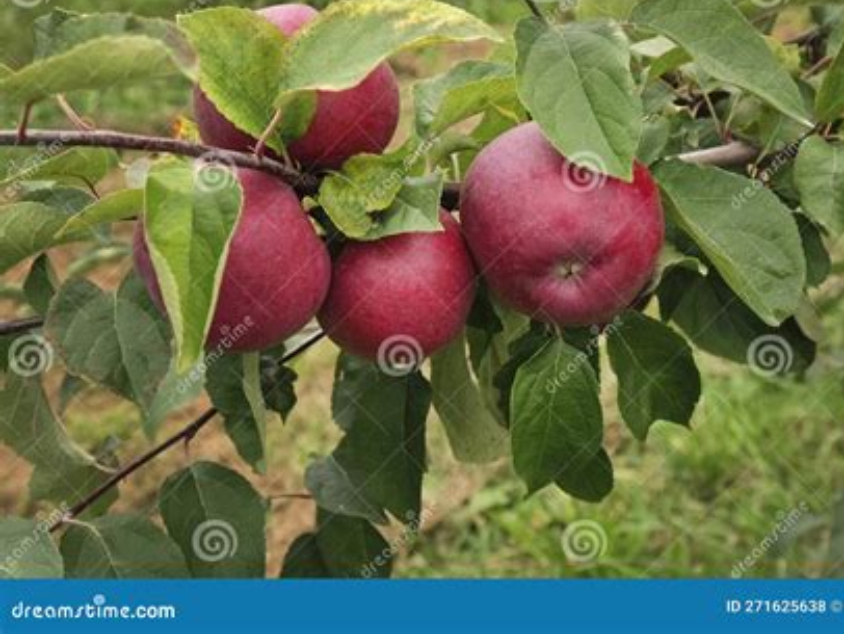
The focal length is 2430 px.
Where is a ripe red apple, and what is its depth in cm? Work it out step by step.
Position in the image: (329, 117)
Endpoints: (194, 104), (398, 113)
Span in pixels = √((398 − 194)² + (113 − 104)²) = 204 px
Physical span ≈ 7.3 cm
Distance from the camera = focal length × physical span / span in pixels = 2430 × 7.3 / 204 = 87.0 cm
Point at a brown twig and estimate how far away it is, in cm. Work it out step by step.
Position in the image: (163, 447)
Endpoints: (48, 531), (323, 333)
Span in pixels = √((323 − 48)² + (531 − 333)²) = 339 px
Physical span ≈ 14.5 cm
Distance from the camera = focal length × physical span / span in pixels = 2430 × 14.5 / 339 = 103.9 cm
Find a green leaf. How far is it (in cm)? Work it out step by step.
Position in the image: (371, 40)
Endpoints: (287, 63), (479, 19)
Span in pixels = √((479 − 287)² + (63 − 19)²) = 197 px
Physical span ≈ 6.6 cm
Distance from the camera = focal length × physical span / span in pixels = 2430 × 6.6 / 197 = 81.4 cm
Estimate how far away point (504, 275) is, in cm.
88.0
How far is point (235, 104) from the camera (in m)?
0.85
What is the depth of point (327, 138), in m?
0.87
